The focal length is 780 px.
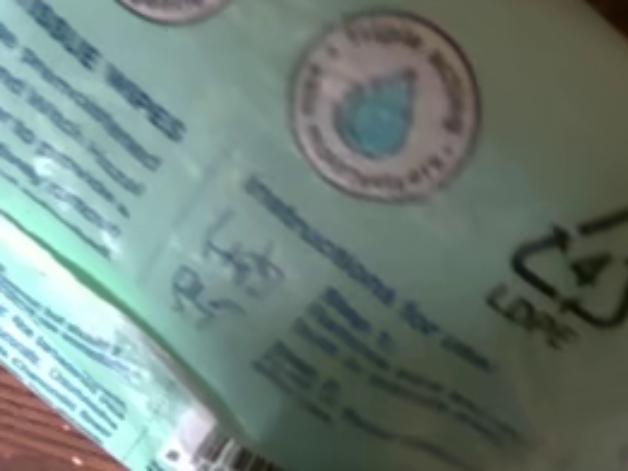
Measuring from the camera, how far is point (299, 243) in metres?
0.071

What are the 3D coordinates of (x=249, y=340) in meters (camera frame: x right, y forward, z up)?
(-0.006, 0.078, -0.010)

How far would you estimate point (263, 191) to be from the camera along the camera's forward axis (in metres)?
0.070

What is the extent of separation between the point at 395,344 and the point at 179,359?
24mm

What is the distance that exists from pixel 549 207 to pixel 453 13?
1.8cm

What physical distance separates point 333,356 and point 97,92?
33mm

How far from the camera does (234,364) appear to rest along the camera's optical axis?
3.16 inches

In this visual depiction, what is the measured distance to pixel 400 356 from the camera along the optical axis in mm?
74

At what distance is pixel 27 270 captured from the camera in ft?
0.290

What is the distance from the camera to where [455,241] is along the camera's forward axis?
0.067 meters

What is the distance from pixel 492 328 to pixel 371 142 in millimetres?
20

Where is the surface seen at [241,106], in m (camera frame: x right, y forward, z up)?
(-0.006, 0.067, 0.011)

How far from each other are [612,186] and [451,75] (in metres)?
0.016

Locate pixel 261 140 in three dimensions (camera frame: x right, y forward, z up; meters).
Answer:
(-0.005, 0.068, 0.008)

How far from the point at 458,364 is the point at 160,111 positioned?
3.6 centimetres

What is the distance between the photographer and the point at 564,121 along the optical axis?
6.3cm

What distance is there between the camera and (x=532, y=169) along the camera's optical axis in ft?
0.210

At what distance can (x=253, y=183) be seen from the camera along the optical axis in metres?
0.070
